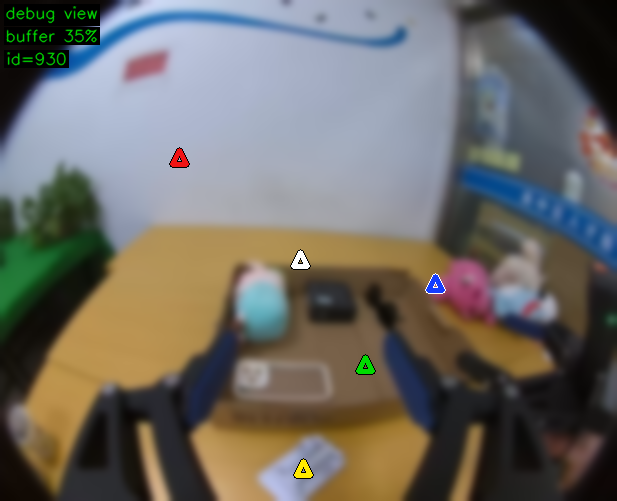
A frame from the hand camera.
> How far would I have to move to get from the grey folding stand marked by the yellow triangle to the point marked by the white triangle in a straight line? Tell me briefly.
Roughly 579 millimeters.
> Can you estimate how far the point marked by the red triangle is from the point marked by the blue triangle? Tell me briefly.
About 971 millimeters, straight-line.
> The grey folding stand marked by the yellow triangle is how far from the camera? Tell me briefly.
Maybe 206 millimeters.
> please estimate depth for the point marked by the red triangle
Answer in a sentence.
Its depth is about 720 millimeters.
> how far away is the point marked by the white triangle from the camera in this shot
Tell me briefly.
722 millimeters from the camera.
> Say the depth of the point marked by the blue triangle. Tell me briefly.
About 619 millimeters from the camera.
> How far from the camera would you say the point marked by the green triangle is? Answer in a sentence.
Its depth is about 384 millimeters.
